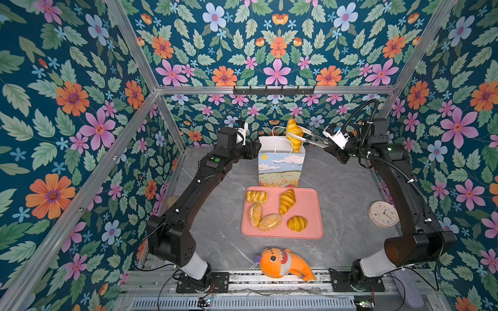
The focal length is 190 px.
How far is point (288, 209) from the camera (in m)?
0.939
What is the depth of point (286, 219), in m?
0.922
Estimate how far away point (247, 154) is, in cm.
71.9
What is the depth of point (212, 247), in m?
0.855
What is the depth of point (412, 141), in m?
0.875
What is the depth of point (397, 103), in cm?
96.7
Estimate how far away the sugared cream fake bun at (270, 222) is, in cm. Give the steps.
Physical span: about 10.8 cm
Edges: (261, 230), (278, 213)
Apparent span = sqrt((278 - 261)^2 + (230 - 213)^2) = 24 px
Depth = focal length * physical span / apparent span = 190 * 10.8 / 24 = 85.5 cm
